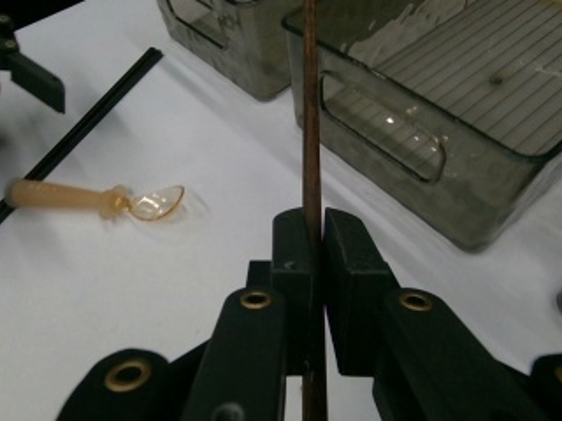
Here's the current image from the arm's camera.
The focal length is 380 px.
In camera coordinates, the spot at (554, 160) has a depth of 15 cm.
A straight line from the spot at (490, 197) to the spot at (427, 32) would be 21 cm long.
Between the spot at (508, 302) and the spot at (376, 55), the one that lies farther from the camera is the spot at (376, 55).
